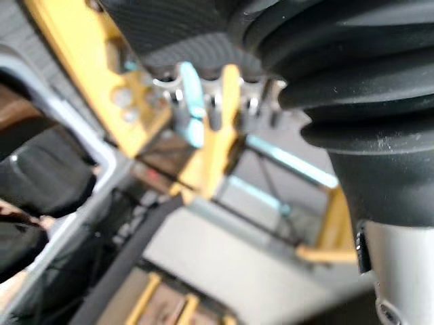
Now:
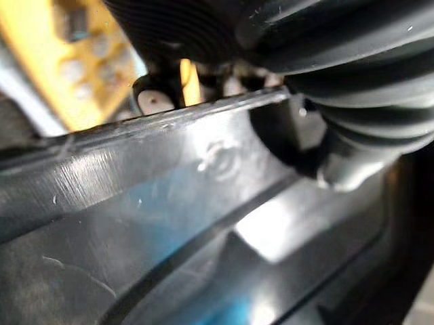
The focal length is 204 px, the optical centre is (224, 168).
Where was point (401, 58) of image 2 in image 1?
on the gripper
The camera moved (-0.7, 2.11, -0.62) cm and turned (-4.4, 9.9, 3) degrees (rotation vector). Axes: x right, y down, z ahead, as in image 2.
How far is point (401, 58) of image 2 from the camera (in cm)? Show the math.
Match in image 1: it moves with the camera, so can't triangulate
Depth ~ 4.2 cm
